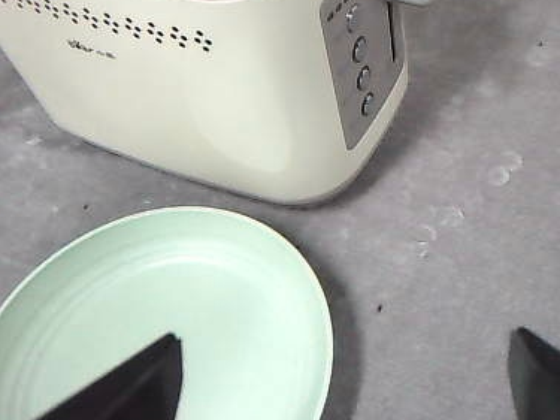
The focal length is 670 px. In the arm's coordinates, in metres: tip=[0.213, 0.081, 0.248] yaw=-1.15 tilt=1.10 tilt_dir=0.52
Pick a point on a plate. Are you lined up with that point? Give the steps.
Plate: at (221, 350)
Spot straight below the gripper: below the picture
Error right in the picture ≈ -0.109 m
Error up in the picture ≈ 0.122 m
Picture right, in the arm's axes = (cos(yaw), sin(yaw)) = (cos(-1.15), sin(-1.15)) = (0.408, -0.913)
Picture up, in the arm's axes = (-sin(yaw), cos(yaw)) = (0.913, 0.408)
Move = error right · picture right + error up · picture up = -0.109 · (0.408, -0.913) + 0.122 · (0.913, 0.408) = (0.067, 0.149) m
Goal = tip + move = (0.213, 0.081) + (0.067, 0.149) = (0.280, 0.230) m
Distance to move = √(0.067² + 0.149²) = 0.163 m
Lined up (within 0.02 m)? 0.163 ≥ 0.02, so no
